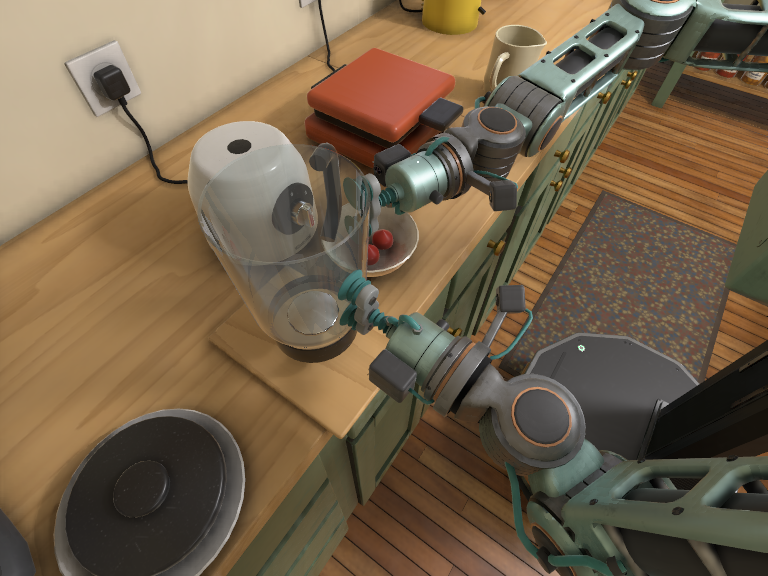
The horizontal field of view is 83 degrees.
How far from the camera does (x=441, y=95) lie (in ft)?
2.433

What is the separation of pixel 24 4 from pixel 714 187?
8.281 feet

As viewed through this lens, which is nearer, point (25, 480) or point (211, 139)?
point (25, 480)

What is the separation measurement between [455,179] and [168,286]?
42.5cm

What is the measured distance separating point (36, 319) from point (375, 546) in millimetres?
1005

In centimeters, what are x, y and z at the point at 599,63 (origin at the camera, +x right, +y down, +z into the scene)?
(26.1, -27.2, 52.7)

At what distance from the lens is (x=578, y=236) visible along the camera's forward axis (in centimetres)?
185.9

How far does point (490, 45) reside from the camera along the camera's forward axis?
102.7 centimetres

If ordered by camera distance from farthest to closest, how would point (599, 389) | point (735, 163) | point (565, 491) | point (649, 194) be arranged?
point (735, 163), point (649, 194), point (599, 389), point (565, 491)

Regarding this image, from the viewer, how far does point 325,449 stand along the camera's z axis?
63.0 cm

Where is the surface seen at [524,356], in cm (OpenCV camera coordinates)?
(49.2, 24.0, 152.4)

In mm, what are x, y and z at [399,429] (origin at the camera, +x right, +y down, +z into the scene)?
(39, 354, 1087)

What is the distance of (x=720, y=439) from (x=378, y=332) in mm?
722

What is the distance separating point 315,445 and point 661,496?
34.4 cm

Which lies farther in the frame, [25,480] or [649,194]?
[649,194]

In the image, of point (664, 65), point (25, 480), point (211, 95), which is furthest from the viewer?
point (664, 65)

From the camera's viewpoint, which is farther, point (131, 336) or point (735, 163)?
point (735, 163)

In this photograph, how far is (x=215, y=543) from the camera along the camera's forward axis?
16.31 inches

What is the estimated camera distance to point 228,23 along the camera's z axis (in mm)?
790

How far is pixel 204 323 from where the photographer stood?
22.71 inches

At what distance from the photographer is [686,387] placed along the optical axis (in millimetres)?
1195

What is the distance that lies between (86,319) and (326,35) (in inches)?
30.52

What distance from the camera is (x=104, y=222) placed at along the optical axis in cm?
68.1
